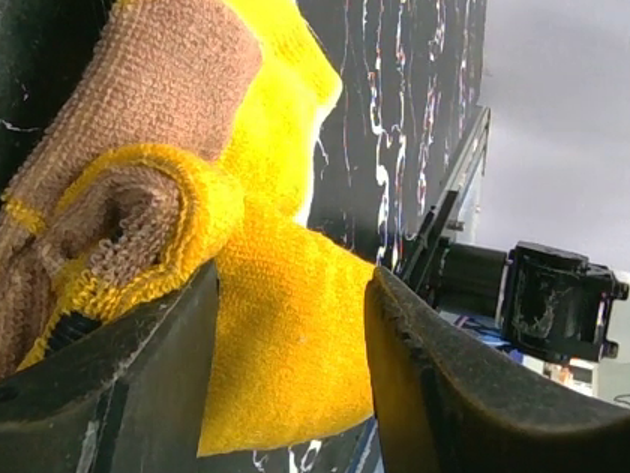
Operator: Who's farther from the camera here, the surface at (527, 314) or the surface at (480, 446)? Return JSON.
Robot: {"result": "surface at (527, 314)"}
Operator: Depth check: is the surface at (542, 21) in front of the surface at (417, 78) from the camera's point of view? Return JSON.
Robot: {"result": false}
Operator: Find the depth of the surface at (290, 238). Give it in centimeters. No need to be exact. Return JSON.
Robot: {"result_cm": 16}
